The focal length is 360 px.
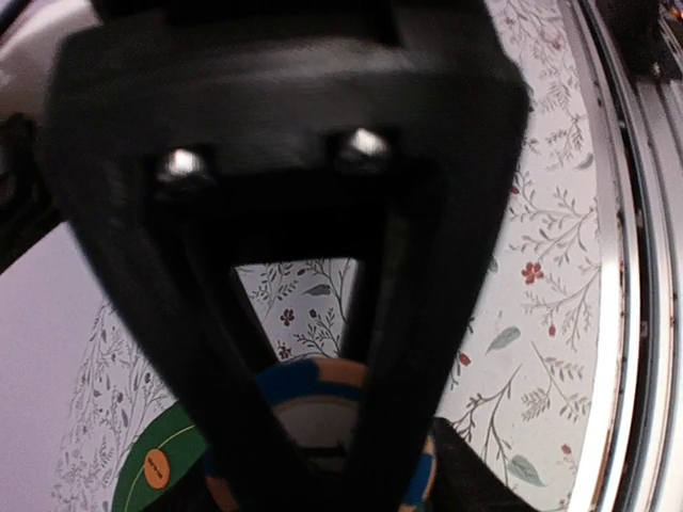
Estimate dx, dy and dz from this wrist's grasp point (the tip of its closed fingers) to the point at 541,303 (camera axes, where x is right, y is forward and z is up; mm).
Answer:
(153, 150, 13)

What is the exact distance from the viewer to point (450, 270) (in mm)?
43

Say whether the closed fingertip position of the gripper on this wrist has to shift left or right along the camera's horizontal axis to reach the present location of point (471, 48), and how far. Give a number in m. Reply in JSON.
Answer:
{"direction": "right", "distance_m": 0.017}

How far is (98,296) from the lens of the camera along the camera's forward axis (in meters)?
0.554

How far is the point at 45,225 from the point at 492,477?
0.120 meters

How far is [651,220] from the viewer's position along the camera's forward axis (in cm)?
22.0

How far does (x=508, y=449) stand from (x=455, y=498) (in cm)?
18.8

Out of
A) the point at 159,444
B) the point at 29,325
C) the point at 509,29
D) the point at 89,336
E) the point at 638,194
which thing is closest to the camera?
the point at 638,194

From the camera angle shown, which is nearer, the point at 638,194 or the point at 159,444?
the point at 638,194

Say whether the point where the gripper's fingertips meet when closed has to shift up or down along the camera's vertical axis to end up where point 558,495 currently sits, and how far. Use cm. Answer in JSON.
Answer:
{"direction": "down", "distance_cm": 11.3}

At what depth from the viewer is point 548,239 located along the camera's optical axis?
0.261 meters

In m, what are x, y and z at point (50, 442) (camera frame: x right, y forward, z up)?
(-0.511, 0.444, -0.339)

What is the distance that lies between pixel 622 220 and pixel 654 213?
0.030 metres

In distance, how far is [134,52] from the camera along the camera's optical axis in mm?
34

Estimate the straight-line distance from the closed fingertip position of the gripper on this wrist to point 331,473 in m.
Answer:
0.043

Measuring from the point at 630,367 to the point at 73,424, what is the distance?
0.752 meters

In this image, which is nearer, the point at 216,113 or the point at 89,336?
the point at 216,113

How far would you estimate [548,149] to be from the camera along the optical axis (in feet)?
0.962

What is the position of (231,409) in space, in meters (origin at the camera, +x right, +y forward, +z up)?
(-0.015, 0.046, -0.022)

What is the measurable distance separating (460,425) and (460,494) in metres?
0.196

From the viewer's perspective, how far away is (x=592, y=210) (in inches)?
9.83

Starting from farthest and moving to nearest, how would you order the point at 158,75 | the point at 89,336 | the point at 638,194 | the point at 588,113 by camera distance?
the point at 89,336, the point at 588,113, the point at 638,194, the point at 158,75

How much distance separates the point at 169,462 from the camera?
33.5 cm

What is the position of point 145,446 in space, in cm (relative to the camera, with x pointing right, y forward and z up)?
(-23.7, 36.2, -24.0)

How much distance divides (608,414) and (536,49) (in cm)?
39.8

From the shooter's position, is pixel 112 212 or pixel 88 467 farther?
pixel 88 467

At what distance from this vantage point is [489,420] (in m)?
0.225
